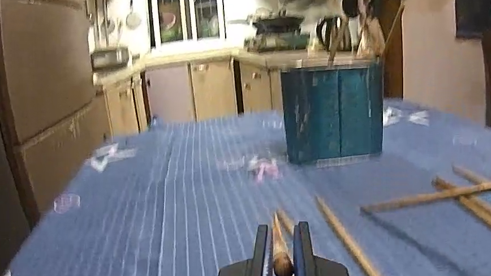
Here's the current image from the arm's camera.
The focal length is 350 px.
> Am I right that the blue utensil holder is wider than 70 millimetres? Yes or no?
yes
> blue star tablecloth visible? Yes or no?
yes
> Tell me the distance from the viewpoint to the cloth @ (479,264). Measure in mm.
247 millimetres
